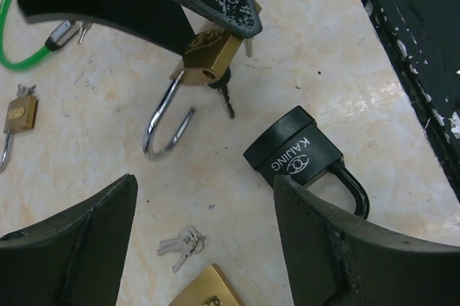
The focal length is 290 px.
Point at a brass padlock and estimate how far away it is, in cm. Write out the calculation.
Pixel: (20, 113)
Endpoints: (18, 132), (23, 96)
Apparent size = √((23 - 18)² + (132 - 96)²) = 36 px
Physical size ≈ 5.6 cm
Depth = focal length · physical size / apparent size = 290 · 5.6 / 36 = 45.1 cm
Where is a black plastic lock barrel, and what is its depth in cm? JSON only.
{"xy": [293, 151], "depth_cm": 20.0}
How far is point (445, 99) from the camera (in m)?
0.184
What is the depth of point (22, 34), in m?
0.516
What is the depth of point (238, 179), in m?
0.245
